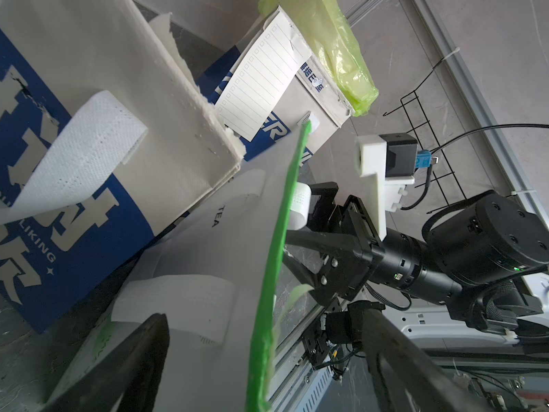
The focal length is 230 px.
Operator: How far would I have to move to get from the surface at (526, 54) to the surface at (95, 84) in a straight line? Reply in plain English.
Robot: The distance from the surface at (526, 54) to the surface at (95, 84) is 88.2 centimetres.
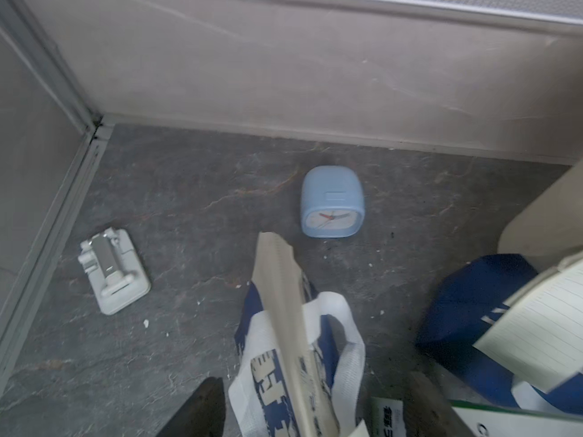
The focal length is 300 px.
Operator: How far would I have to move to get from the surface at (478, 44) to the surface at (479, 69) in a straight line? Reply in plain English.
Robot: The distance from the surface at (478, 44) to the surface at (479, 69) is 4.1 centimetres.
